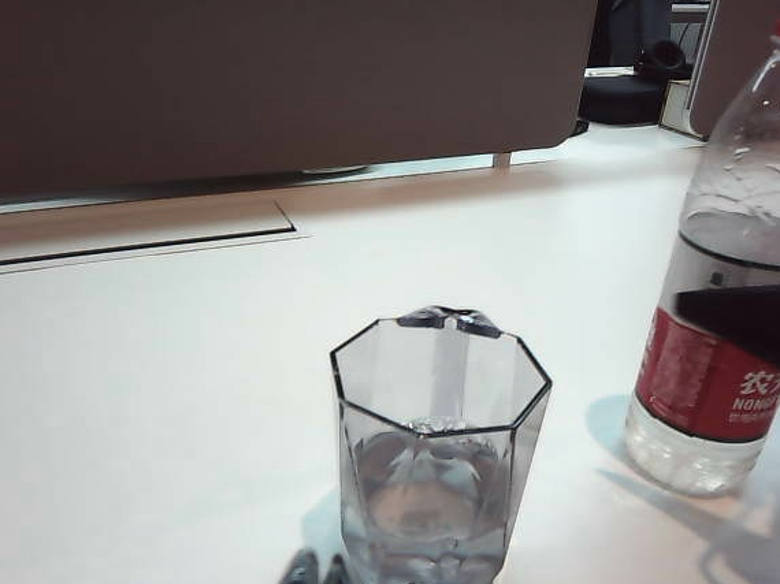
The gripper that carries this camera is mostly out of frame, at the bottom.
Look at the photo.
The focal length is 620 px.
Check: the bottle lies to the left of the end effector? no
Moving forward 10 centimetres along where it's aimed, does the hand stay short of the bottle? yes
